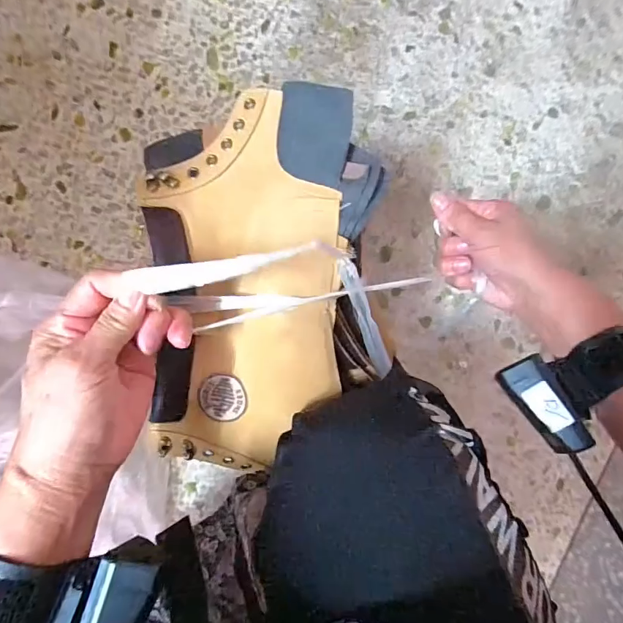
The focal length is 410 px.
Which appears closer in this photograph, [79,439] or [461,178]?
[79,439]

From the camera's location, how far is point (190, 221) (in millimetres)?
305

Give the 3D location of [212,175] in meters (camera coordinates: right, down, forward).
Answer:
(-0.076, -0.104, 0.312)

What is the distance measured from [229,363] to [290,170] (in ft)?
0.488

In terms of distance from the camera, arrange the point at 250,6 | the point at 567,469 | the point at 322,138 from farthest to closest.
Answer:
the point at 567,469
the point at 250,6
the point at 322,138

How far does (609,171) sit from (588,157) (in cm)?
3.6

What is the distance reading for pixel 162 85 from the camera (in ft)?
1.647

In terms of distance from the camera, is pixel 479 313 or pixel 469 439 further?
pixel 479 313

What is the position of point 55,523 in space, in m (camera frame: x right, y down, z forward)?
(-0.129, 0.107, 0.206)

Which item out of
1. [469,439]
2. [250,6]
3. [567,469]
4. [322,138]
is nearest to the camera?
[469,439]

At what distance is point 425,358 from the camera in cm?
55.3

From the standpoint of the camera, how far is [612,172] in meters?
0.534

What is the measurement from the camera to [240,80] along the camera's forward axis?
50.4 centimetres

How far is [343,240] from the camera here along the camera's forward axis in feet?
0.949

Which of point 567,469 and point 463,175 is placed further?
point 567,469

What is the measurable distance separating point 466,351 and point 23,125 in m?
0.632

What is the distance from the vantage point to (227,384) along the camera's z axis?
307mm

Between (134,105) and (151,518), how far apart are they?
51.4cm

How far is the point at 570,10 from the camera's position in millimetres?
520

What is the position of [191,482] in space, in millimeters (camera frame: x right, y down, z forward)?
(-158, 225, 534)

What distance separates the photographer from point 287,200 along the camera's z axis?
293mm

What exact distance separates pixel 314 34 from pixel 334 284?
387 millimetres

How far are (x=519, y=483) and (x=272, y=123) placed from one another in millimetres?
575
